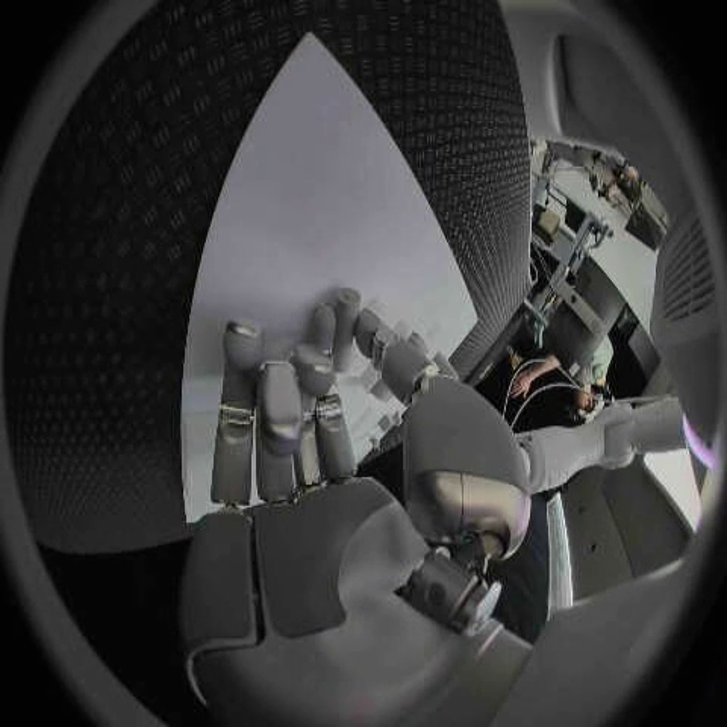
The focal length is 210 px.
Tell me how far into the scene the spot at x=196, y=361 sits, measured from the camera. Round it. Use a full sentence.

Measured from the camera, the spot at x=196, y=361 is 4 inches away.

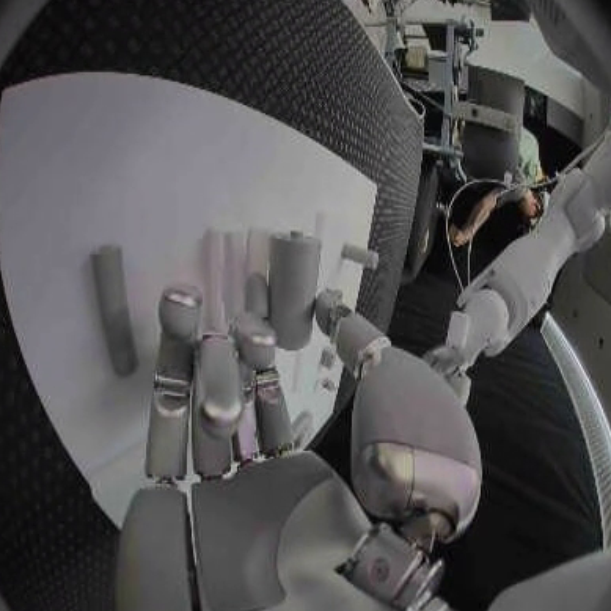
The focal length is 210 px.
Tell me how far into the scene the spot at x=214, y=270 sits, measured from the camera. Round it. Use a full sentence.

Measured from the camera, the spot at x=214, y=270 is 5 inches away.

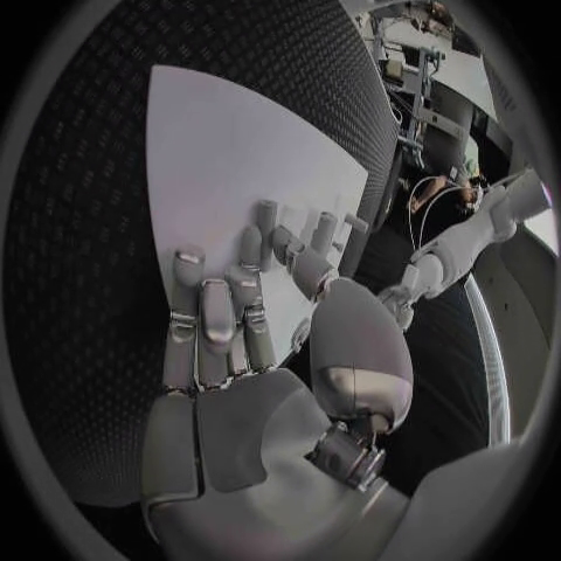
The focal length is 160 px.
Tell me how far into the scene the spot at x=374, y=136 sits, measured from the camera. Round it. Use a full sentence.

Measured from the camera, the spot at x=374, y=136 is 10 inches away.

